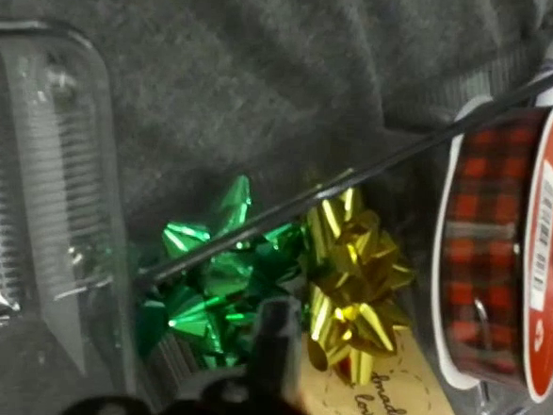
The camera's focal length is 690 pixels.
Now determine: the spot at pixel (81,264) or the point located at (508,247), which is farther from the camera?
The spot at pixel (81,264).
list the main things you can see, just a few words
green bow, gold bow, ribbon spool, clear plastic container, tan tag
Could you check if the gold bow located at (356,280) is closer to the camera than 140 mm? (yes/no)
No.
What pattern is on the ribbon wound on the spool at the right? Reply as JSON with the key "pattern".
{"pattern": "plaid"}
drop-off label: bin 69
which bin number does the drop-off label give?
bin 69
Could you estimate how far the spot at pixel (248,207) is from the camera?
223 mm.
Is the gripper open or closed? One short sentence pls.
I can't tell from this photo whether the gripper is open or closed.
